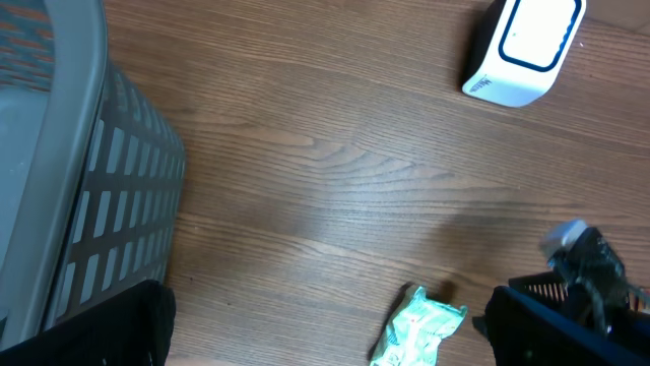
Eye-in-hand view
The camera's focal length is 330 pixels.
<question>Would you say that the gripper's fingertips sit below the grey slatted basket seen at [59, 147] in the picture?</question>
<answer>yes</answer>
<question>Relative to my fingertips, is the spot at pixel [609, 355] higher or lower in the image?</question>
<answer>lower</answer>
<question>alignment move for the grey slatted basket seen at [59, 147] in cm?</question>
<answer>10.8 centimetres left, then 2.7 centimetres up</answer>
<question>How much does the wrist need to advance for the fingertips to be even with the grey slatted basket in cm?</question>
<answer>5.5 centimetres</answer>
